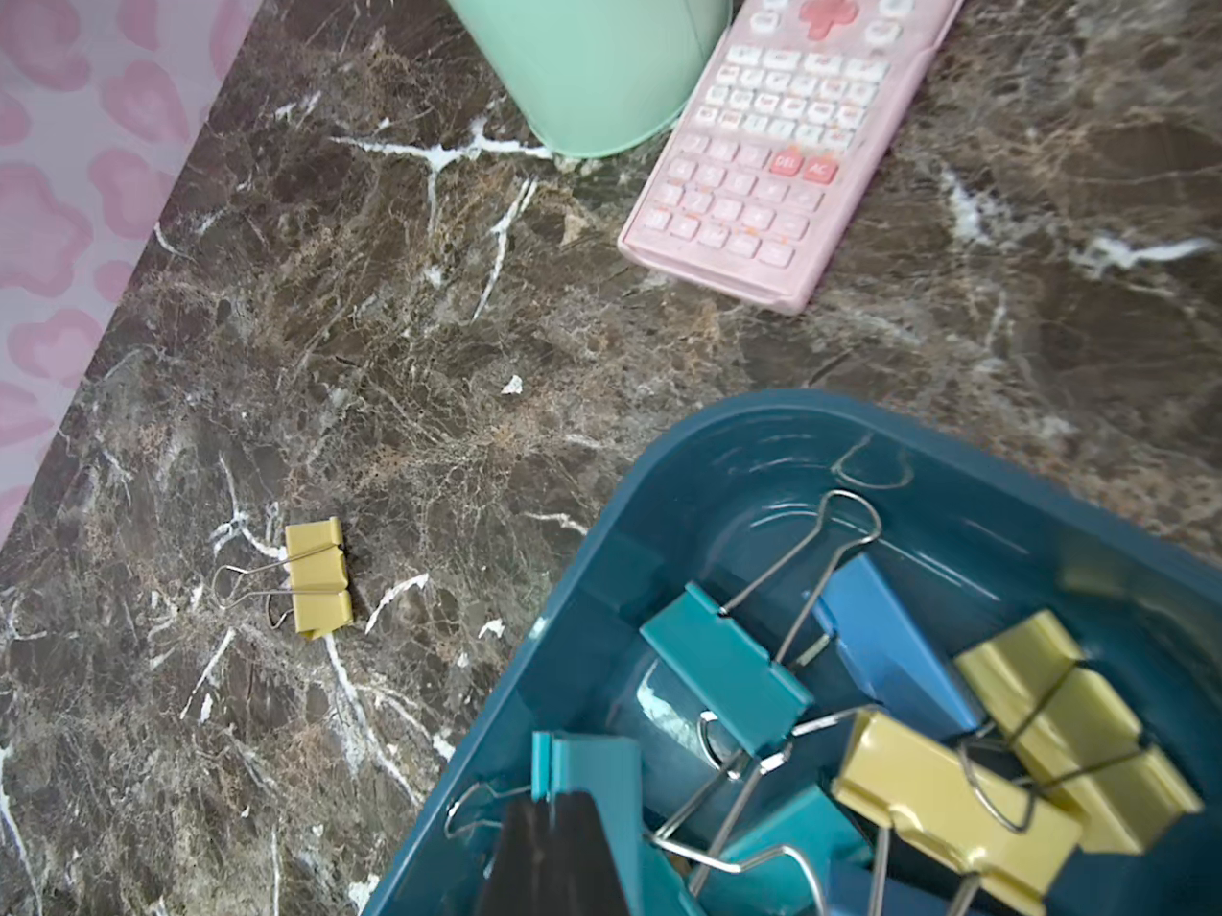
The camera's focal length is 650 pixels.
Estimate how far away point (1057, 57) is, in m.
0.220
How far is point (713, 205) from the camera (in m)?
0.252
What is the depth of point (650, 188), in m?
0.270
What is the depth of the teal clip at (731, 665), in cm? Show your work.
Physical size ≈ 2.5 cm
Opposite edges: (698, 697), (755, 643)
Size in the image = √((755 − 698)² + (697 − 643)²) = 79 px
Distance from the camera = focal length × physical size ÷ size in the image = 650 × 2.5 ÷ 79 = 20.6 cm
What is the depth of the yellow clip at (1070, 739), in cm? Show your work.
Physical size ≈ 2.9 cm
Opposite edges: (1029, 770), (1123, 700)
Size in the image = √((1123 − 1029)² + (770 − 700)²) = 117 px
Distance from the camera = focal length × physical size ÷ size in the image = 650 × 2.9 ÷ 117 = 16.1 cm
